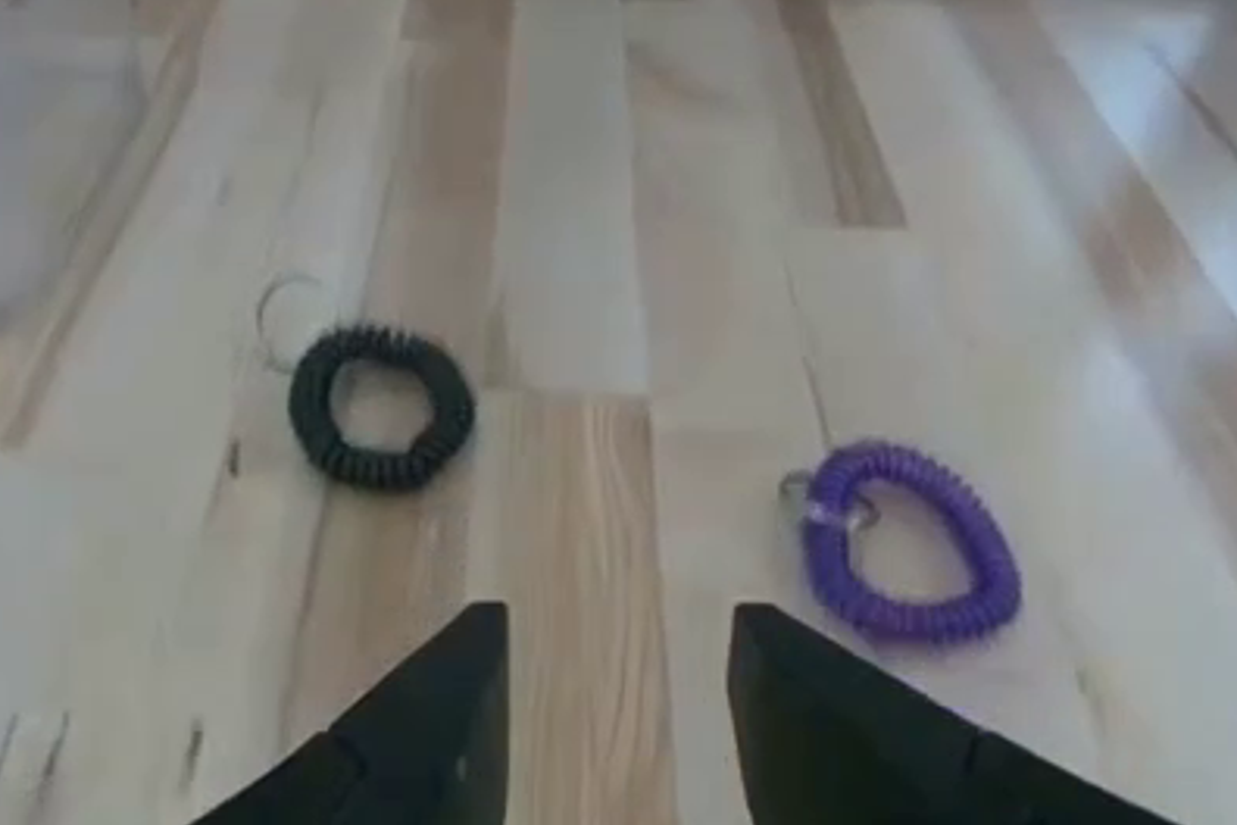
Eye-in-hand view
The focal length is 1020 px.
To line the black coil up vertically with the purple spring keychain in the picture, must the black coil slide to the right?
yes

If you scanned the image starting at its right edge, which would you reach last, the purple spring keychain or the black coil?
the black coil

